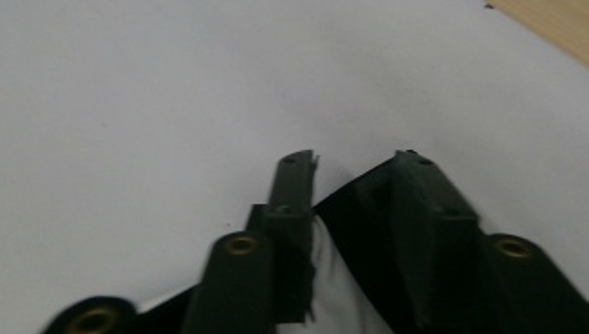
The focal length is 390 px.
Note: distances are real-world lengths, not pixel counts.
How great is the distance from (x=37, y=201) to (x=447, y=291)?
0.121 metres

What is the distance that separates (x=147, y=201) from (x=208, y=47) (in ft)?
0.205

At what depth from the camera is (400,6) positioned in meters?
0.152

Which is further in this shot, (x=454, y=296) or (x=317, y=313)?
(x=317, y=313)

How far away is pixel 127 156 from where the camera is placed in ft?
0.428

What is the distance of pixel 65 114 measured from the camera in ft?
0.457

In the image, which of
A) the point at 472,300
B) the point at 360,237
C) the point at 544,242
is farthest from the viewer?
the point at 544,242

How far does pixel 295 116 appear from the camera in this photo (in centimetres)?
13.3

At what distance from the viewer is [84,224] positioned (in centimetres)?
12.1

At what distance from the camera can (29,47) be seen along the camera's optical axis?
15.4 centimetres

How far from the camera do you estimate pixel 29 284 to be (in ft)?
0.375

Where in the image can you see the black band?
(356,235)

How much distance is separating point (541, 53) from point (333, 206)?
0.351 feet

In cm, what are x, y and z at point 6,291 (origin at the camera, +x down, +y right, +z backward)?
(3.5, -8.0, -11.4)

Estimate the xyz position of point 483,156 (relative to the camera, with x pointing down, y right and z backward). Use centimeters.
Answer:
(-0.3, 6.0, -12.2)

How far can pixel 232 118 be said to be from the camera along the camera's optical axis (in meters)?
0.134

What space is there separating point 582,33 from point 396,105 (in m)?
0.109

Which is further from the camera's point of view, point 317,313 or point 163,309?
point 317,313
